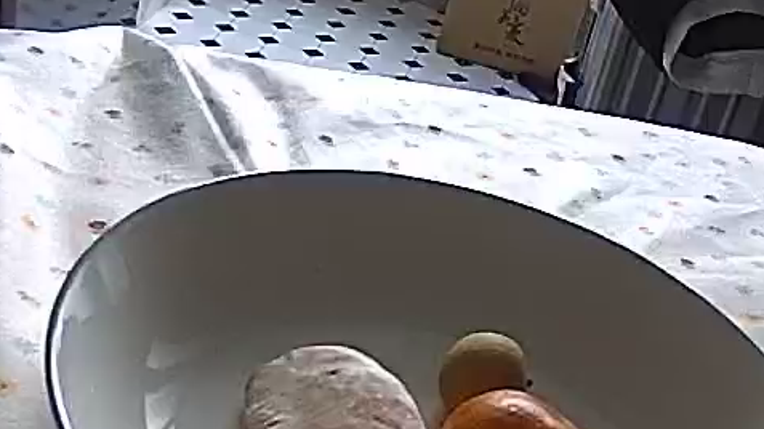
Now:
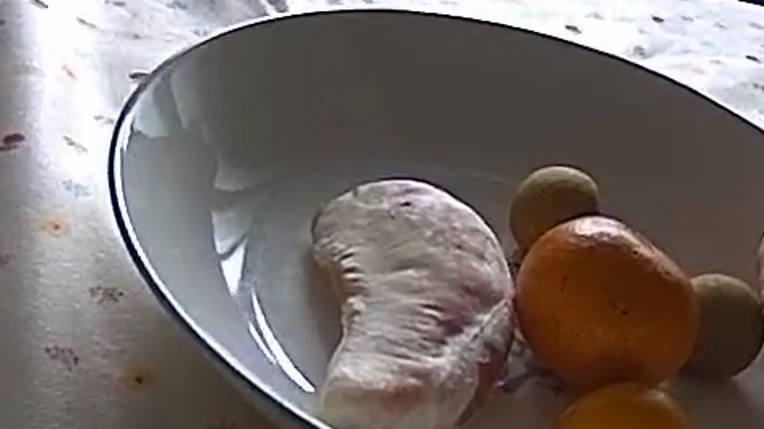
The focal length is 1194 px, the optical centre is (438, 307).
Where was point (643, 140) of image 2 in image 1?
[577, 300]
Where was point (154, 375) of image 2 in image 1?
out of view
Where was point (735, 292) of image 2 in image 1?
out of view
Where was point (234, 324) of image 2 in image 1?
out of view
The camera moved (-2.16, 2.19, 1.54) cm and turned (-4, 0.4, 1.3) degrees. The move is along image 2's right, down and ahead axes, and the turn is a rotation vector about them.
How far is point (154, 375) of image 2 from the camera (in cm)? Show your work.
In image 1: out of view, so can't triangulate
Depth by eye ≈ 25.6 cm
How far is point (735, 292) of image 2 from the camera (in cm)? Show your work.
In image 1: out of view, so can't triangulate
Depth by eye ≈ 29.6 cm
